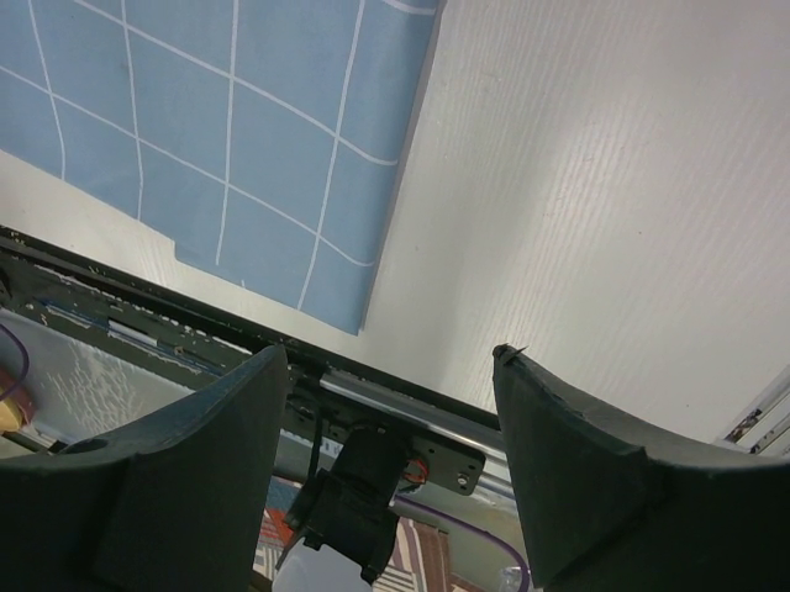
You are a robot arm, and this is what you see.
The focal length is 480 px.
How far does the hand need to go straight ahead to be even with the cloth at (240, 123), in inches? Just the number.
Answer: 8
Test item: indicate whether the cloth at (240, 123) is located left or right of the gripper.
Answer: left
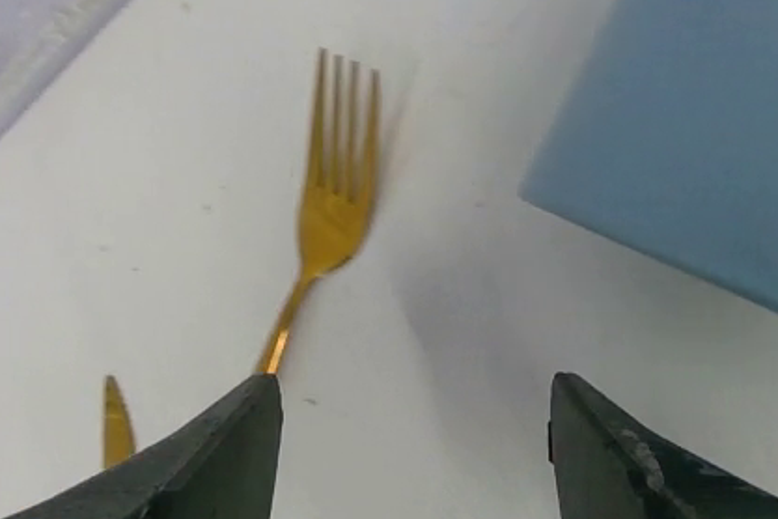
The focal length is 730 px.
How far does the hand need to go straight ahead to be even with the fork at (344, 155), in inches? Just the number.
Answer: 3
Test item: indicate whether the gold knife at (120, 435) is located left or right of the gripper.
Answer: left
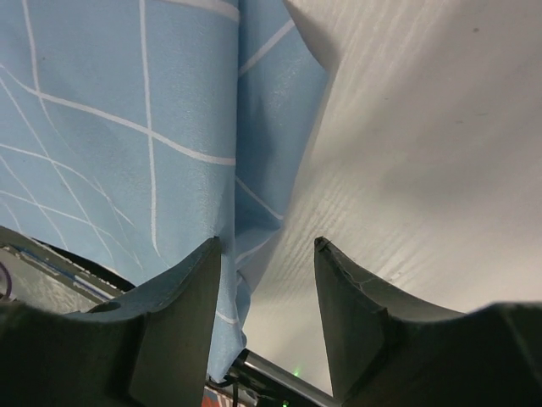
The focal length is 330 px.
Test item: indicate whether the cloth at (157, 120) is located left or right of the gripper.
Answer: left
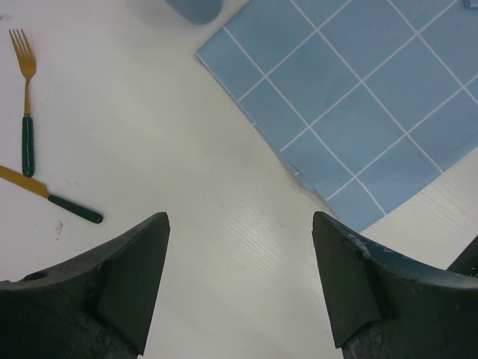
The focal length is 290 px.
Test item: indicate whether the knife at (28, 183) is located left or right of the gripper.
Answer: left
